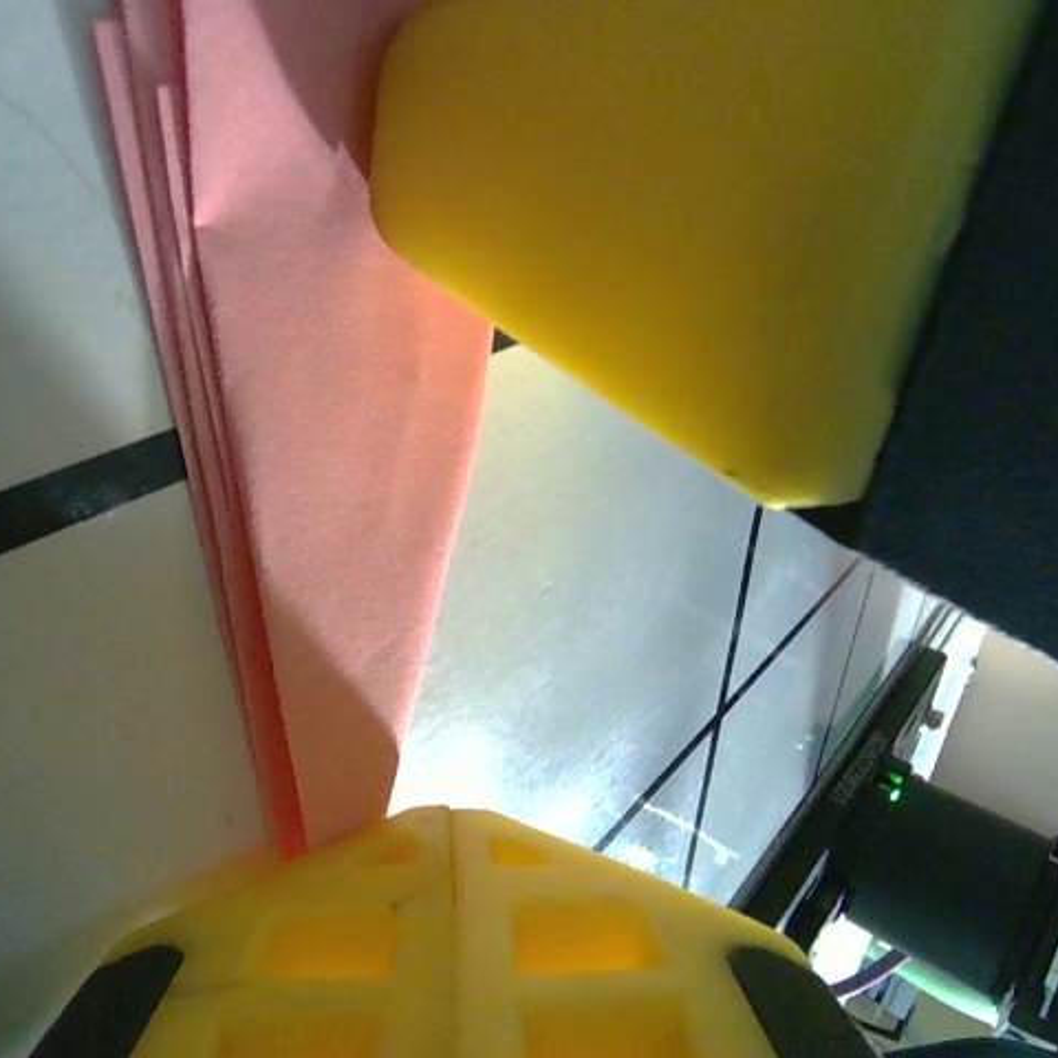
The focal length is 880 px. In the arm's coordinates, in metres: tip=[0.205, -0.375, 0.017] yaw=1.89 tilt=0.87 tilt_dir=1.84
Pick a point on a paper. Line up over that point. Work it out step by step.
Paper: at (327, 373)
Going straight down, the gripper lands at: (390, 817)
Offset right in the image ≈ -0.006 m
Offset up in the image ≈ 0.054 m
Image right, in the arm's axes = (cos(yaw), sin(yaw)) = (cos(1.89), sin(1.89)) = (-0.314, 0.949)
Image up, in the arm's axes = (-sin(yaw), cos(yaw)) = (-0.949, -0.314)
Move = offset right * image right + offset up * image up = -0.006 * (-0.314, 0.949) + 0.054 * (-0.949, -0.314) = (-0.049, -0.023) m
Goal = tip + move = (0.205, -0.375) + (-0.049, -0.023) = (0.156, -0.398) m
Distance to move = sqrt((-0.049)^2 + (-0.023)^2) = 0.054 m
Lined up to begin with (within 0.02 m)? 0.054 >= 0.02, so no
